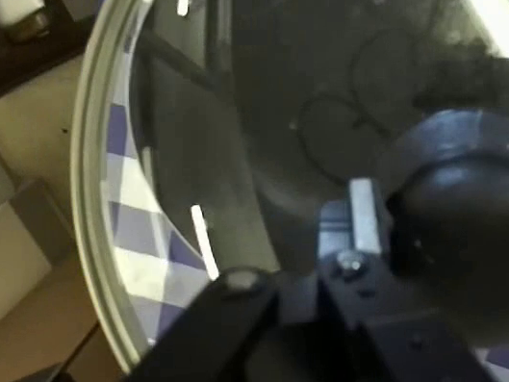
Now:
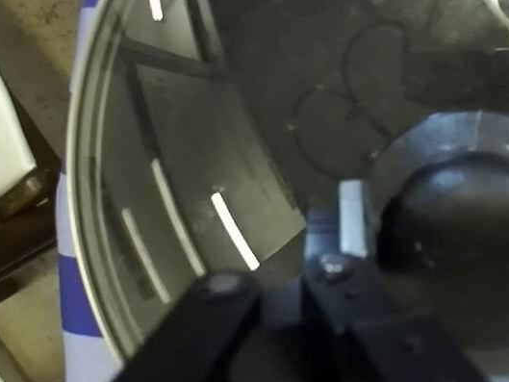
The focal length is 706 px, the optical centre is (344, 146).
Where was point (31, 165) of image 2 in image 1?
[40, 3]
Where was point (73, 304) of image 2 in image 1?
hidden
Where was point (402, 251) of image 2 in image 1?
moved
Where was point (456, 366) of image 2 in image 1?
on the gripper
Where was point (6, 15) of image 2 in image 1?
out of view
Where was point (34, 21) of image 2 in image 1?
out of view
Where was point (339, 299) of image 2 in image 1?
on the gripper
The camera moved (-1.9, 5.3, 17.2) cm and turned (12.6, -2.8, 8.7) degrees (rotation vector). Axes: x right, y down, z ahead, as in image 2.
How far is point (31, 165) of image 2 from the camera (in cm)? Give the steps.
Same point in image 1: (40, 3)
Lens distortion: small
Without the rotation = (40, 3) rotated by (-12.6, 2.8, -8.7) degrees = (78, 204)
Parallax in x = 78 - 31 = 47 px
Pixels from centre = 78 - 344 = -266 px
Depth = (focal length * move right - pixels from centre * move ahead) / parallax = (706 * (-1.9) - (-266) * 17.2) / 47 = (-1341.4 - (-4575.2)) / 47 = 3233.8 / 47 = 68.8 cm
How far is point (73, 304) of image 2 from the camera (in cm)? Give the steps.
Same point in image 1: hidden, so can't triangulate
Depth ~ 36.4 cm
